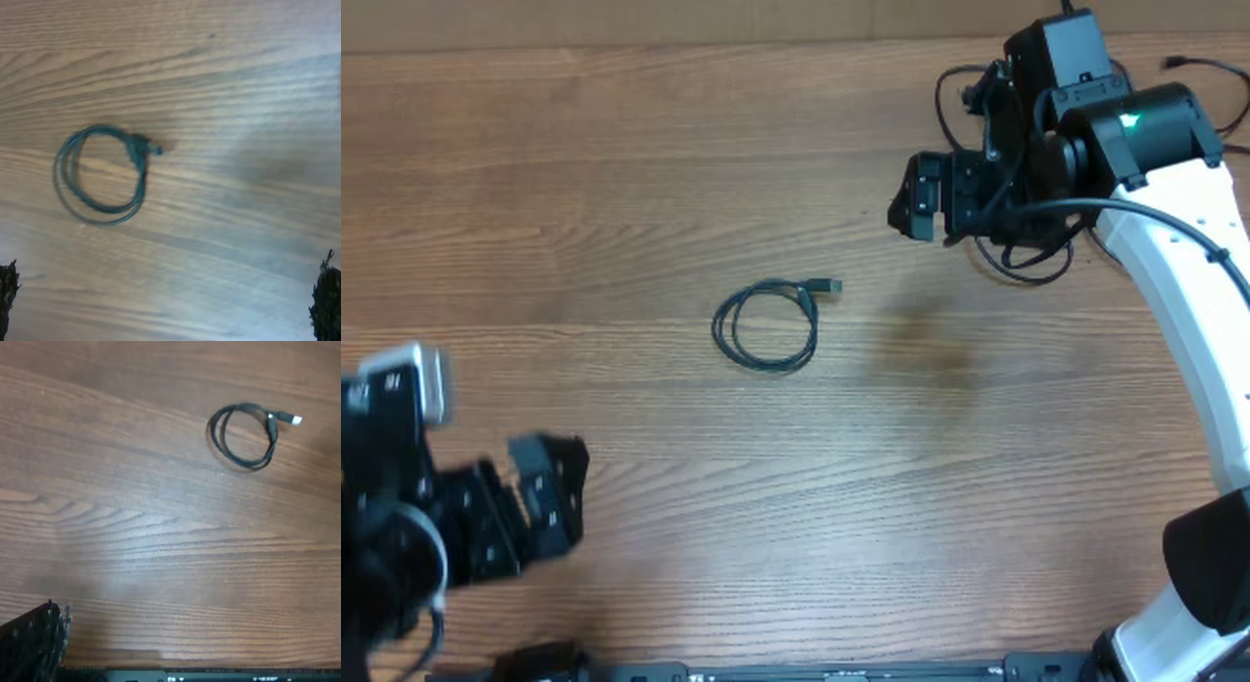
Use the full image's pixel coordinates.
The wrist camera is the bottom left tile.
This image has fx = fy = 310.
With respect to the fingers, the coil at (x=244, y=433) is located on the right.
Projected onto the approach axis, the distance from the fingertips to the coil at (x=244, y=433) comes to 438mm.
